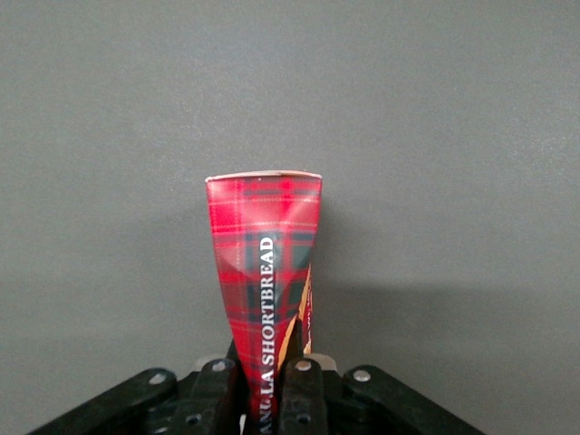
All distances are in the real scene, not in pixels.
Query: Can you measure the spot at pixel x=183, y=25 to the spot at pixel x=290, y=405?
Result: Roughly 8.9 in.
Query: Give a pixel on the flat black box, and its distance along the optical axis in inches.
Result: This photo doesn't show any flat black box.
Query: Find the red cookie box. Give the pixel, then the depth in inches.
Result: x=264, y=272, 4.3 in
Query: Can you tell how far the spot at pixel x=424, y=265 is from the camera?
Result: It's about 8.8 in away.
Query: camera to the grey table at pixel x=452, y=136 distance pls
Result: Depth: 8.7 in.
